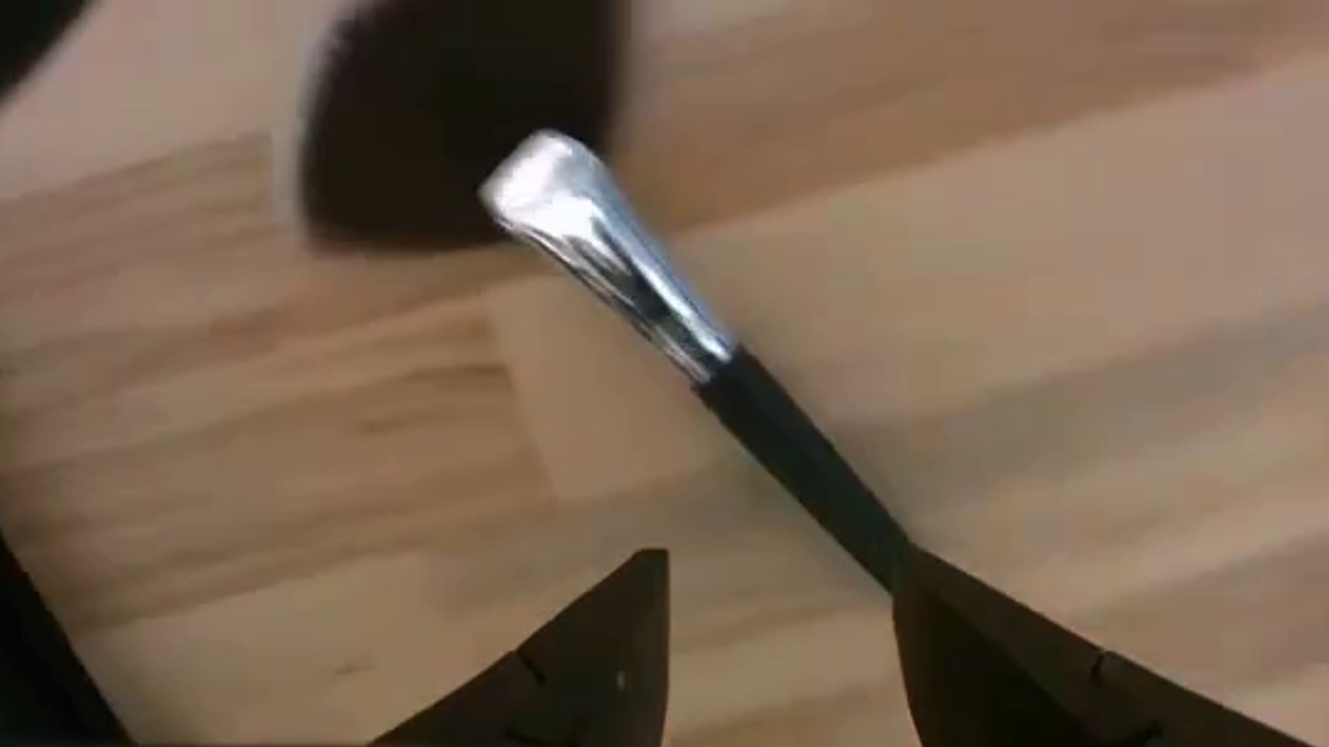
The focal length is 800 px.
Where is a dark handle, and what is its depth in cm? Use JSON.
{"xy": [745, 395], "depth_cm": 14.5}
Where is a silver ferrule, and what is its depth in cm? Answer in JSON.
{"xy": [553, 198], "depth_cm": 13.4}
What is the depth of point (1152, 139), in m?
0.140
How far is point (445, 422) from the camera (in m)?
0.149
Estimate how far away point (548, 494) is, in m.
0.154
